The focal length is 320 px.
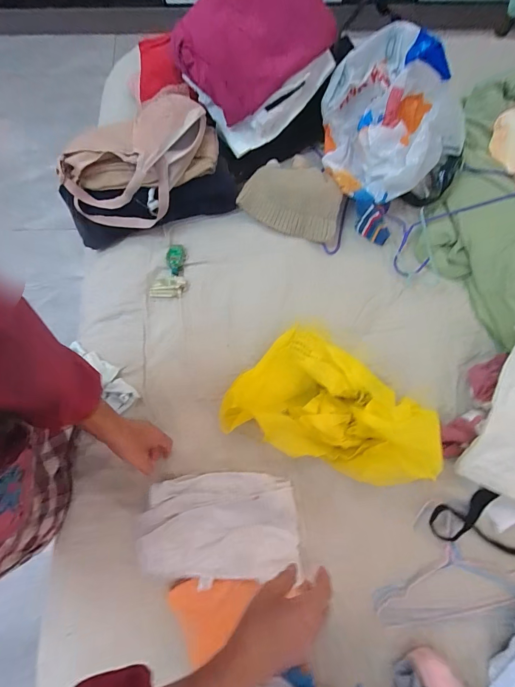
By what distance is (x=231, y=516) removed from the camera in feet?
1.758

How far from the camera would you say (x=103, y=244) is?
654 millimetres

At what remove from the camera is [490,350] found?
645 millimetres

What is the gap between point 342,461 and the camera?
0.556 meters

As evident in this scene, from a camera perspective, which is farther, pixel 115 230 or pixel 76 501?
pixel 115 230

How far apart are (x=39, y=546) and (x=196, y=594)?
26.5 centimetres

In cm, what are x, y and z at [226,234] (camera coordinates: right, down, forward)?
(-6.4, -22.6, 67.4)

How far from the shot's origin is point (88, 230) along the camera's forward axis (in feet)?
2.099

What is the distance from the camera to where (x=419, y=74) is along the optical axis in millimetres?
568

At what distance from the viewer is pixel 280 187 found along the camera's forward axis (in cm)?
65.8

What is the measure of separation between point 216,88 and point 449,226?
0.530 m

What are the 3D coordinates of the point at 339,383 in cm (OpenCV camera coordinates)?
(13.0, 6.4, 51.5)

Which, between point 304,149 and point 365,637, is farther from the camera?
point 304,149

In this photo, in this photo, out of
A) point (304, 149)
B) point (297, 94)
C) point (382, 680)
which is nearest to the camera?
point (382, 680)

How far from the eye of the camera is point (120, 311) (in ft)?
2.108

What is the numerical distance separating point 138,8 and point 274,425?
196.1 cm

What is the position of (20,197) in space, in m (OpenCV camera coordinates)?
(-1.020, -0.628, 1.396)

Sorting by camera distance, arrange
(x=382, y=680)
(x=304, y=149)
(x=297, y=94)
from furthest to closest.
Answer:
(x=304, y=149) > (x=297, y=94) > (x=382, y=680)

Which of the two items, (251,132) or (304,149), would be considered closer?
(251,132)

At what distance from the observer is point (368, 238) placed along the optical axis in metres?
0.686

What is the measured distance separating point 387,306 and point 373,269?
0.082m

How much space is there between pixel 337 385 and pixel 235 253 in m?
0.340

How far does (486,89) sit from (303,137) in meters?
0.386
